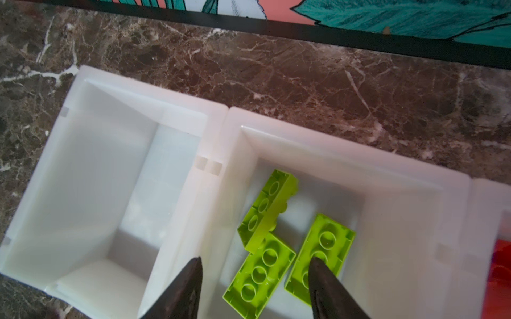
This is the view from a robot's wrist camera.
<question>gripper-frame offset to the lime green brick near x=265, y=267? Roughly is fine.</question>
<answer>Right: 1 centimeter, then down: 5 centimeters, then forward: 3 centimeters</answer>
